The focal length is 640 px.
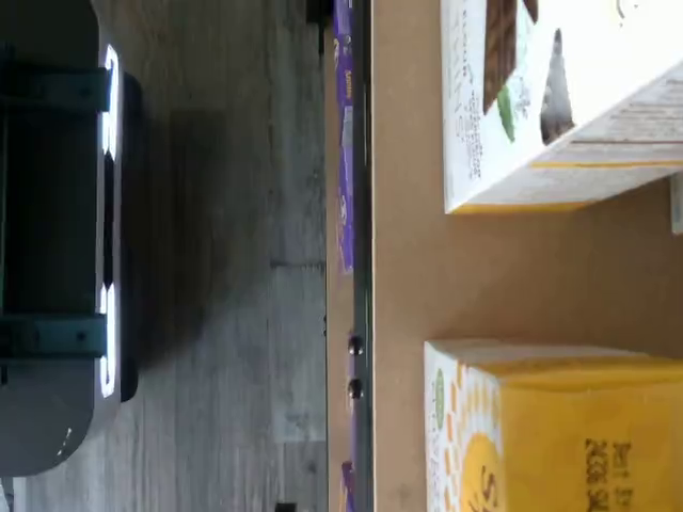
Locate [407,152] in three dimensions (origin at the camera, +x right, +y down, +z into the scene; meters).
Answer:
(0.023, -0.047, 0.264)

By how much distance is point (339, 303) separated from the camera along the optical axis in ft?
3.000

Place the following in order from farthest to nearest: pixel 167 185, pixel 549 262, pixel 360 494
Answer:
1. pixel 167 185
2. pixel 360 494
3. pixel 549 262

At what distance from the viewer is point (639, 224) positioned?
0.877ft

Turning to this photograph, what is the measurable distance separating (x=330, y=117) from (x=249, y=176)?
0.515 ft

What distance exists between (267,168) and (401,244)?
29.88 inches

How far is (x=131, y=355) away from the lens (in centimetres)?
86.2

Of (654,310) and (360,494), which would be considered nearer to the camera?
(654,310)

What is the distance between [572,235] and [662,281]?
0.041 meters

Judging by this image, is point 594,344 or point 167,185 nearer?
point 594,344

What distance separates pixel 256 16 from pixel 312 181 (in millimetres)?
273

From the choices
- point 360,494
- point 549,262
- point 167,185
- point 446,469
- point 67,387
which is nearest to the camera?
point 446,469

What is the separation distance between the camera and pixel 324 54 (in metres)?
0.979

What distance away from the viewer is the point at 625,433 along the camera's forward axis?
4.92 inches

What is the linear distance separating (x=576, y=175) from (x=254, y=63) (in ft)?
2.933

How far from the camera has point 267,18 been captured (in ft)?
3.311

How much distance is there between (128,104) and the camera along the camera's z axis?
84.3 centimetres

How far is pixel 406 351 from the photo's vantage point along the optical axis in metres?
0.259

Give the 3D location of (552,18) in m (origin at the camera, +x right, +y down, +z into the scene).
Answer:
(0.044, -0.054, 0.140)

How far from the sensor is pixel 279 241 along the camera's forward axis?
3.230 feet

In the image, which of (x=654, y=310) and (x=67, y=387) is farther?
(x=67, y=387)

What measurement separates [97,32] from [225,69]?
0.363 metres

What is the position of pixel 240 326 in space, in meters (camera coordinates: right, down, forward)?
(-0.166, 0.090, 0.971)
